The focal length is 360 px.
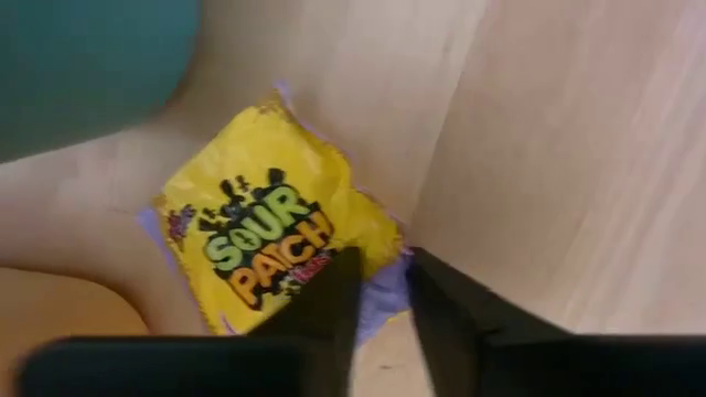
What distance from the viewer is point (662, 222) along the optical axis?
3.43 inches

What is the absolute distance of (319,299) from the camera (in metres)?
0.07

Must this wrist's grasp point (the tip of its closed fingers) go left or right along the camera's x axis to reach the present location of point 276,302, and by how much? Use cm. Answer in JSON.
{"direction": "left", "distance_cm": 3.1}

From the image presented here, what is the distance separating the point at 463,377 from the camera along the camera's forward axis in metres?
0.07

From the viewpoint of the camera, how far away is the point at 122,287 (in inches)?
4.12

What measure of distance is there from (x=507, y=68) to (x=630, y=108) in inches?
1.18

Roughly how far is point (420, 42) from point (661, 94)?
0.184 feet

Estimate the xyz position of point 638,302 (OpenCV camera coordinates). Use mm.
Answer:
(71, 25, 89)

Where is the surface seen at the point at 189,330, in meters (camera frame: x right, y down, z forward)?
(-0.050, 0.038, 0.106)

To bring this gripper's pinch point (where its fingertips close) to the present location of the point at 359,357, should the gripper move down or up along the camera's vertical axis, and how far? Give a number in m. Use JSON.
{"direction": "down", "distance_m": 0.026}

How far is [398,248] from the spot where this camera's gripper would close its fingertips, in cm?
1.9

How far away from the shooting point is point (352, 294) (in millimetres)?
79

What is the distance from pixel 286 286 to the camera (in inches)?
3.62

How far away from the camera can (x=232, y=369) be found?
3.6 cm

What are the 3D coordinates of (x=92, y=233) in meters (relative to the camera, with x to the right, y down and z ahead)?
(-0.075, 0.009, 0.101)

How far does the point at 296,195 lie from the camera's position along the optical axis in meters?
0.09

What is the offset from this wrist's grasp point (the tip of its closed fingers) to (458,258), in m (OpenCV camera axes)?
(0.017, -0.004, -0.016)

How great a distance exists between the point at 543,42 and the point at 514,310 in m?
0.06

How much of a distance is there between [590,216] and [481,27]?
0.05 meters

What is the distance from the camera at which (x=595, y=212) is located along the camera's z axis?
8.8cm

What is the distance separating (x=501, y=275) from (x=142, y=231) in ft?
0.32

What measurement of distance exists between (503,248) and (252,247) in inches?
2.52
